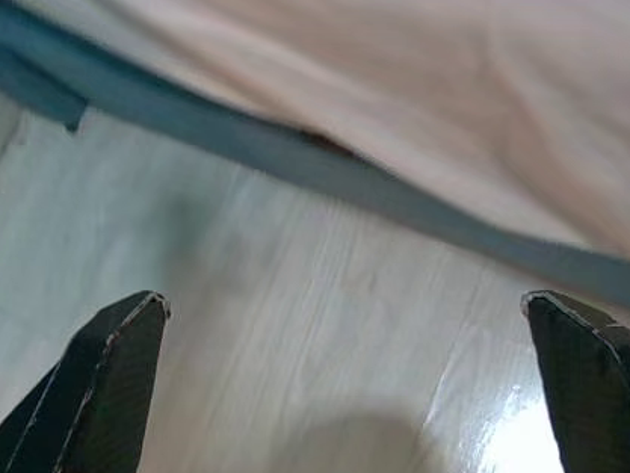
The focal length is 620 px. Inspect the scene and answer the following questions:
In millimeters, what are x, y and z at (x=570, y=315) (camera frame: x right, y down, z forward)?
(41, 13, 99)

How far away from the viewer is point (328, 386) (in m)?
0.59

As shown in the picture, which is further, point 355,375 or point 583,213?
point 355,375

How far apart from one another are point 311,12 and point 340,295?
400 millimetres

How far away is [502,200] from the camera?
299mm

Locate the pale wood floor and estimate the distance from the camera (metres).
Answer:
(274, 369), 0.607 metres

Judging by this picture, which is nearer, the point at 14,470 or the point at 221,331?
the point at 14,470

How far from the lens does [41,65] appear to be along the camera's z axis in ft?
1.76

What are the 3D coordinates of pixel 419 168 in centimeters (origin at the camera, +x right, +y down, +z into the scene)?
(5.3, -3.4, 31.0)

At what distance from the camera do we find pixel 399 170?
32.0cm

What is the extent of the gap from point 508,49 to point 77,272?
1.898ft

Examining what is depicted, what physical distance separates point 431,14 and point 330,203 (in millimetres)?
428

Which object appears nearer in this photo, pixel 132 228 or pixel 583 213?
pixel 583 213

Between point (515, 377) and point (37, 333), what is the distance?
1.630 ft

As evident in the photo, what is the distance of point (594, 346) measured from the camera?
89mm

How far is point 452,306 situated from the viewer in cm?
59.2

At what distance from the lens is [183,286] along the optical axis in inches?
25.42

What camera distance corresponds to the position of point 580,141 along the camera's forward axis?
230mm
